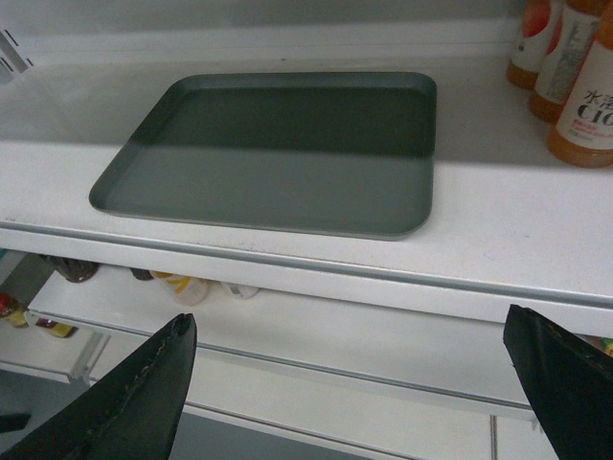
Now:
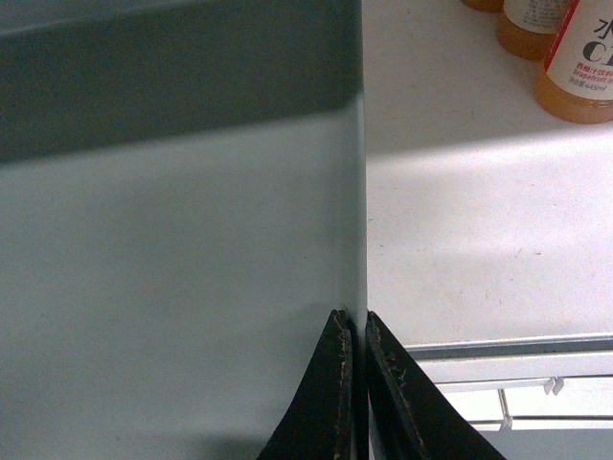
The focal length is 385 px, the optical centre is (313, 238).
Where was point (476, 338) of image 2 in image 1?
[472, 276]
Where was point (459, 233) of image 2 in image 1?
[474, 215]
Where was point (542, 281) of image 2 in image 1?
[526, 251]
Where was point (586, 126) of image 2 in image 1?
[580, 167]
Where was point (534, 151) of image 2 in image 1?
[539, 177]
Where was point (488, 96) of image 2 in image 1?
[513, 139]
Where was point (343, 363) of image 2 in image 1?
on the gripper
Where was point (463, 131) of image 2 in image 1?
[490, 157]
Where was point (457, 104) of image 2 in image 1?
[489, 140]
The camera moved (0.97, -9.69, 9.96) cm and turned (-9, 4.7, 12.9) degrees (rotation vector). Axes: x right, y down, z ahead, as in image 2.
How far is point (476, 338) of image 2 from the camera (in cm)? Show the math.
In image 1: (472, 276)
Lens distortion: small
Without the rotation = (472, 276) rotated by (9, -4.7, -12.9) degrees = (434, 184)
Shift in y = 184 - 338 = -154 px
Pixels from centre = 184 - 238 = -54 px
Depth = (focal length * move down - pixels from centre * move ahead) / shift = (385 * (-9.69) - (-54) * 9.96) / (-154) = (-3730.65 - (-537.84)) / (-154) = -3192.81 / (-154) = 20.7 cm
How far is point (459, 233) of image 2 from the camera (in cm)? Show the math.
In image 1: (474, 215)
Lens distortion: small
Without the rotation = (474, 215) rotated by (9, -4.7, -12.9) degrees = (426, 123)
Shift in y = 123 - 233 = -110 px
Pixels from centre = 123 - 238 = -115 px
Depth = (focal length * move down - pixels from centre * move ahead) / shift = (385 * (-9.69) - (-115) * 9.96) / (-110) = (-3730.65 - (-1145.4)) / (-110) = -2585.25 / (-110) = 23.5 cm
